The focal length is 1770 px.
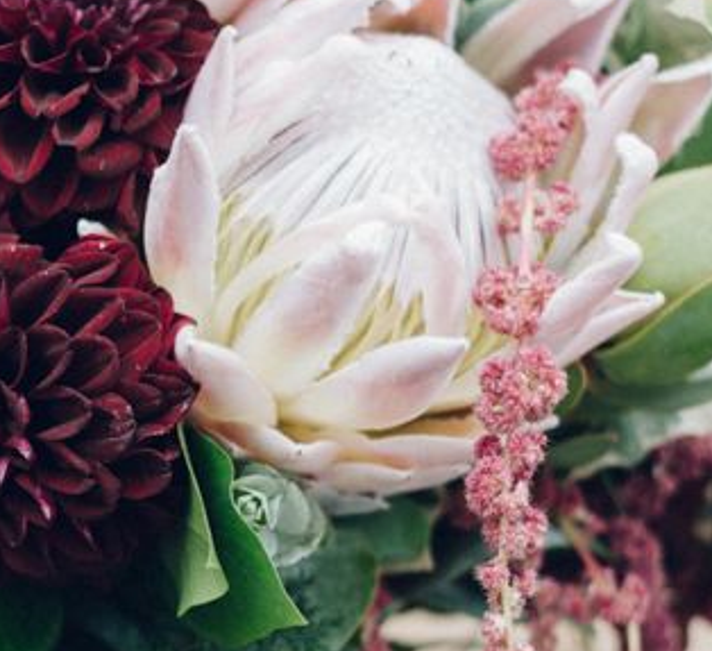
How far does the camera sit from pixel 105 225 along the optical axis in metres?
0.43

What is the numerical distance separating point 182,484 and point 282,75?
0.33ft

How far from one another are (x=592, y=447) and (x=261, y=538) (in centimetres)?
12

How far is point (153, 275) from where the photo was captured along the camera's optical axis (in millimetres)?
418

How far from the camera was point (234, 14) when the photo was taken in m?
0.46

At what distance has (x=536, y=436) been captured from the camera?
40 cm

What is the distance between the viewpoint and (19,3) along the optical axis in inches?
17.1

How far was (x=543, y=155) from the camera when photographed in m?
0.43

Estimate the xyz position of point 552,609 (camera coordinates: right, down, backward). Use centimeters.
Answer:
(5, 8, -48)

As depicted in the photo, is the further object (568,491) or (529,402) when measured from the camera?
(568,491)

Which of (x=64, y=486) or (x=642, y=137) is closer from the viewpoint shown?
(x=64, y=486)

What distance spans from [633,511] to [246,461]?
141 millimetres

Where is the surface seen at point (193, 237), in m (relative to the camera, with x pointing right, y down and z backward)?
(-0.04, -0.02, -0.41)

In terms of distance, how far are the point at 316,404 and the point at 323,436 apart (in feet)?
0.04

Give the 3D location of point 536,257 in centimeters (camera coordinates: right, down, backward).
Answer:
(4, -2, -43)

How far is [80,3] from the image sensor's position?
444mm

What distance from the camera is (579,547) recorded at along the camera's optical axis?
0.49 metres

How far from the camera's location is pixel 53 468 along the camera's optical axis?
0.39m

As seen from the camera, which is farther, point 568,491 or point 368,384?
point 568,491

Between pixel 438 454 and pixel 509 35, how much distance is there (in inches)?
4.9

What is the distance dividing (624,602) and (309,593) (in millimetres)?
84
